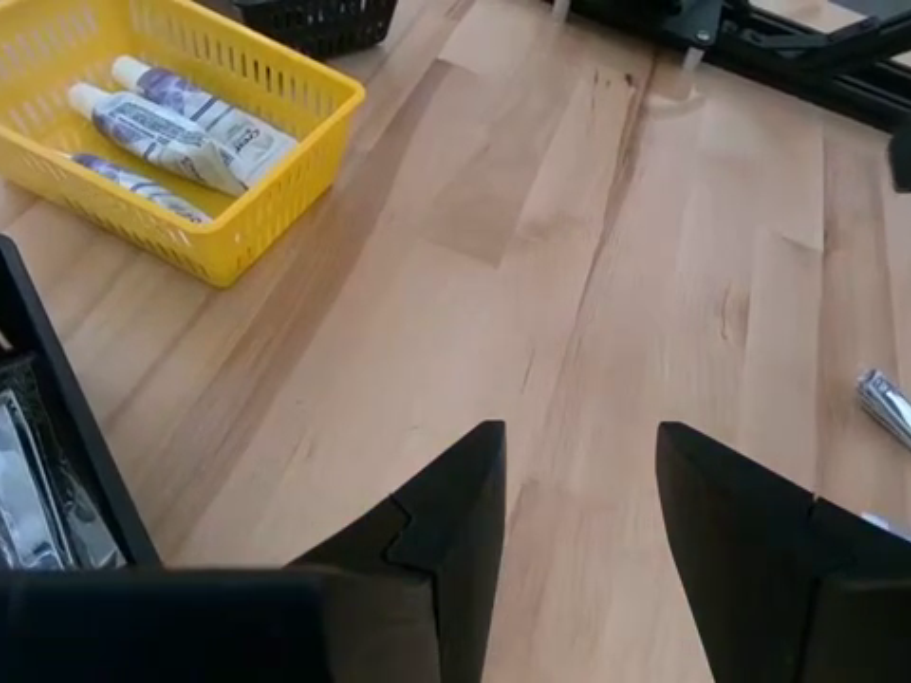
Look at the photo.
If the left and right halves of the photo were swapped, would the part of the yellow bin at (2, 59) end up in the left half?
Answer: No
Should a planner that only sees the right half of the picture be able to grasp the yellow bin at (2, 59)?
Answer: No
